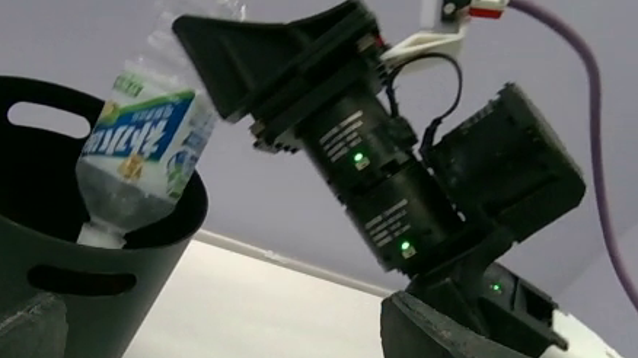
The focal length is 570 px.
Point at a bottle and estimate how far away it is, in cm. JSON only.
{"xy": [149, 137], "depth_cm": 34.0}
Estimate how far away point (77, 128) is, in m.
0.730
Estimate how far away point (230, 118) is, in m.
0.334
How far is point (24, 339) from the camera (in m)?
0.122
